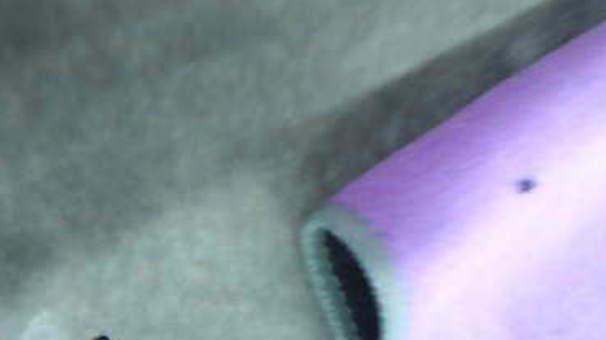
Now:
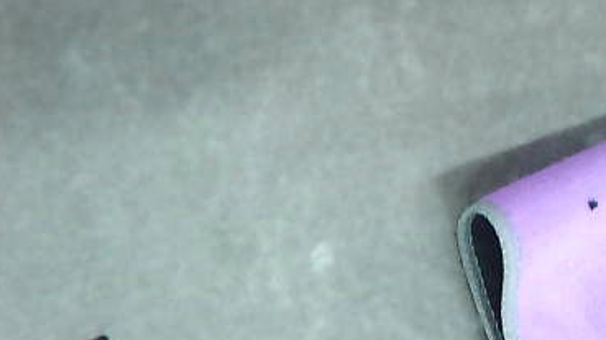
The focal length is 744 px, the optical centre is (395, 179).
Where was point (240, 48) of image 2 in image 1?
out of view
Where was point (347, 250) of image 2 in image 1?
[94, 315]
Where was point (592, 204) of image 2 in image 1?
[524, 185]
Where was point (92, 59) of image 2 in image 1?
out of view
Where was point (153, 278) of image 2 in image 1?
out of view
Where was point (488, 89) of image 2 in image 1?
out of view
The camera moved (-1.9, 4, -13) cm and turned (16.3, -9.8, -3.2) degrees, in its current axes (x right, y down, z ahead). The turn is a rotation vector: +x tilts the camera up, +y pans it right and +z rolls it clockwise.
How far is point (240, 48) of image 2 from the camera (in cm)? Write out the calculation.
Same point in image 1: out of view, so can't triangulate
Depth by eye ~ 25.6 cm
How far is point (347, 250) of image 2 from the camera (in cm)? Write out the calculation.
Same point in image 1: (94, 315)
Lens distortion: small
With the camera's turn undone = (94, 315) rotated by (-16.3, 9.8, 3.2) degrees = (201, 523)
Parallax in y = 523 - 250 = 273 px
Pixels from centre = 523 - 179 = 344 px
Depth = (focal length * move down - pixels from centre * move ahead) / parallax = (744 * 4 - 344 * (-13)) / 273 = (2976 - (-4472)) / 273 = 7448 / 273 = 27.3 cm
